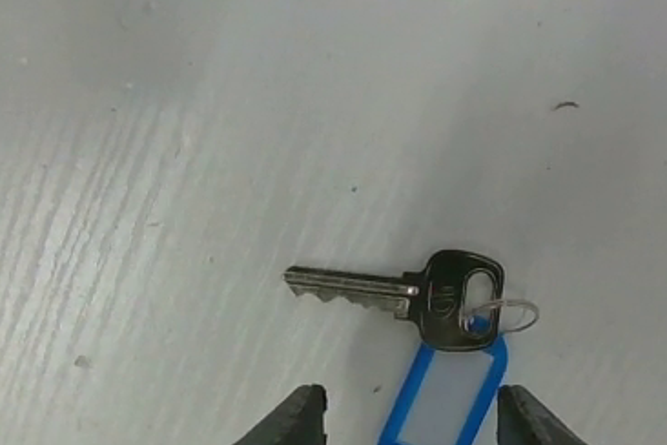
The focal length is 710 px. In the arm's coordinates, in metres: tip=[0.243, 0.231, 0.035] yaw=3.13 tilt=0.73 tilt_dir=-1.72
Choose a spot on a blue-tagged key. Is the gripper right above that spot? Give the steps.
Blue-tagged key: at (418, 285)
Spot straight below the gripper: (400, 369)
Error right in the image ≈ 0.004 m
Error up in the image ≈ 0.021 m
Image right, in the arm's axes = (cos(yaw), sin(yaw)) = (cos(3.13), sin(3.13)) = (-1.000, 0.012)
Image up, in the arm's axes = (-sin(yaw), cos(yaw)) = (-0.012, -1.000)
Move = error right * image right + error up * image up = 0.004 * (-1.000, 0.012) + 0.021 * (-0.012, -1.000) = (-0.004, -0.021) m
Target = tip + move = (0.243, 0.231) + (-0.004, -0.021) = (0.239, 0.210) m
Length of the move = sqrt((-0.004)^2 + (-0.021)^2) = 0.021 m
Lined up (within 0.02 m)? 0.021 >= 0.02, so no
